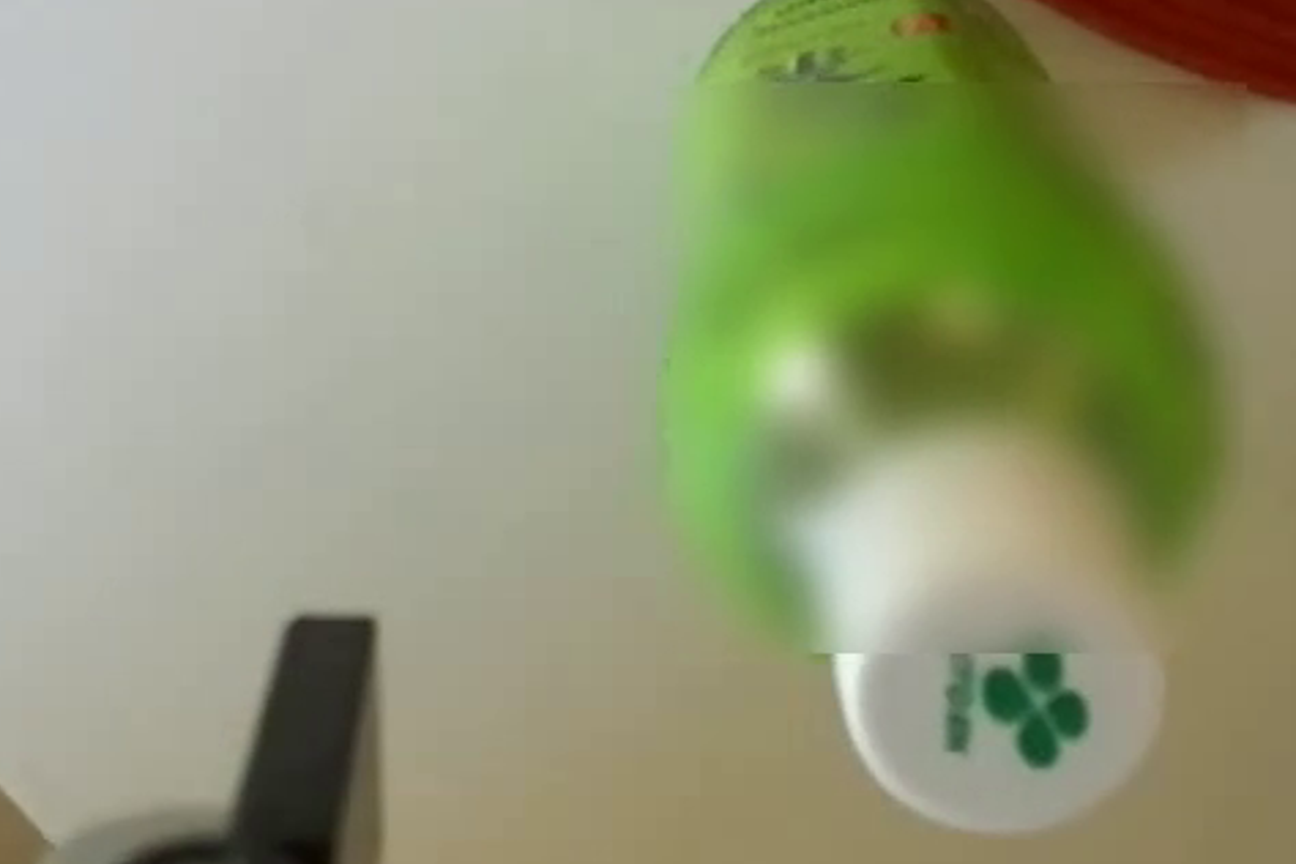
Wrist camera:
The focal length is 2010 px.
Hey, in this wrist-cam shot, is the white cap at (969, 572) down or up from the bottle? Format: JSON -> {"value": "down"}
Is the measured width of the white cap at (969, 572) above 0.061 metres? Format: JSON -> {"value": false}
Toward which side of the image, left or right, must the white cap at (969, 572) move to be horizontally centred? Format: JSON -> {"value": "left"}
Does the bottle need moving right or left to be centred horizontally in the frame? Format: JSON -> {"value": "left"}
